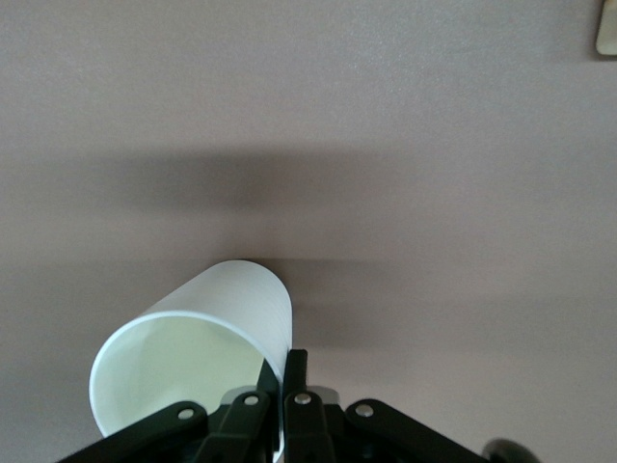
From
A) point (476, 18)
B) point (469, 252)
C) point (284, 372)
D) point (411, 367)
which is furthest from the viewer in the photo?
point (411, 367)

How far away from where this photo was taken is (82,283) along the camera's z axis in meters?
0.211

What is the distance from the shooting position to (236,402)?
4.57 inches

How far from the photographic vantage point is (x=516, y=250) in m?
0.190

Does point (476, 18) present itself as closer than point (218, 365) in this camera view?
Yes

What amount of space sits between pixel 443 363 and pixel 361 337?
0.050 meters

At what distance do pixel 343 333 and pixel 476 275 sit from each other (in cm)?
7.8

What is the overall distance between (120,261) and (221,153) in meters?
0.085

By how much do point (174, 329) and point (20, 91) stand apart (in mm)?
139

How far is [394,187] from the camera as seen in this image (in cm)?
18.5

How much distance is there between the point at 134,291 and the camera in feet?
0.692

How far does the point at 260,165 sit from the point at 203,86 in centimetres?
4.5

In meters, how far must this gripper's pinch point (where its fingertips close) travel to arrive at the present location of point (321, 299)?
0.050

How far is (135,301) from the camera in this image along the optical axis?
21.3 centimetres

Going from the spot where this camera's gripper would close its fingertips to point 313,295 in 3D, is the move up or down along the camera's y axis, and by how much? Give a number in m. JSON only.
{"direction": "up", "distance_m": 0.025}

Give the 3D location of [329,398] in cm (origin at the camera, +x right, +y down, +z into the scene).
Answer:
(0.8, 7.4, 16.6)

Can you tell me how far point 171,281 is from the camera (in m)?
0.208

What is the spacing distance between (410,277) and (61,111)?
196 millimetres

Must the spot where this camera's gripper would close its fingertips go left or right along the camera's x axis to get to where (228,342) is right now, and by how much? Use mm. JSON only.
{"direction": "left", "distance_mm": 35}

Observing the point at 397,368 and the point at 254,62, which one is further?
the point at 397,368

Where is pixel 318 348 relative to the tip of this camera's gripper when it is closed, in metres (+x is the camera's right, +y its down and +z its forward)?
(0.015, 0.007, 0.051)

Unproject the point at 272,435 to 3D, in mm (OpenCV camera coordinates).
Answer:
(-13, 66, 121)

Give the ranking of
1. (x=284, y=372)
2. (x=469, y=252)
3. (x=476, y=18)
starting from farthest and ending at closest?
(x=469, y=252), (x=476, y=18), (x=284, y=372)

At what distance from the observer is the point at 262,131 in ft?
0.591

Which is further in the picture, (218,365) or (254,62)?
(218,365)

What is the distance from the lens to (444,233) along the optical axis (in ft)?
0.624

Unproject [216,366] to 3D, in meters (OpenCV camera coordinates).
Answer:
(-0.049, 0.069, 0.193)
